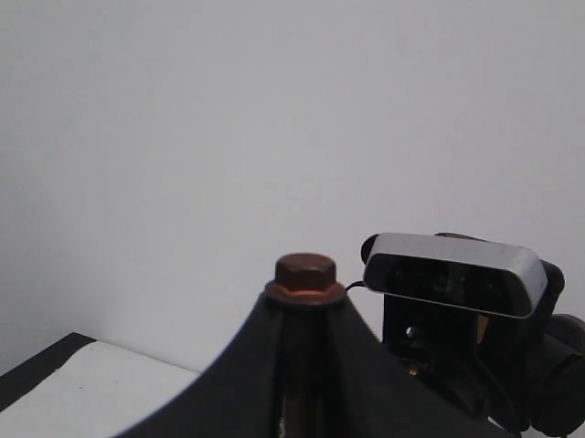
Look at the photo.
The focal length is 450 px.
Which is further off, the bolt near 303,275 or point 81,183?
point 81,183

